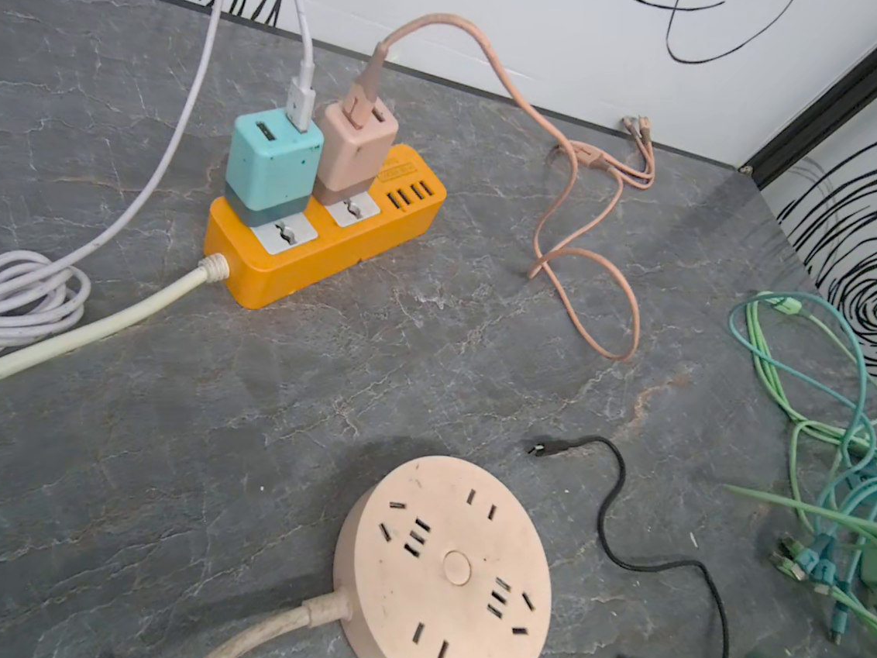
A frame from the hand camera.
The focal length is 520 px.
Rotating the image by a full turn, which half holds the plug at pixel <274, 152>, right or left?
left
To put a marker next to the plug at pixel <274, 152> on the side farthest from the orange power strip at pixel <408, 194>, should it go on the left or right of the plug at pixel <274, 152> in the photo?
left
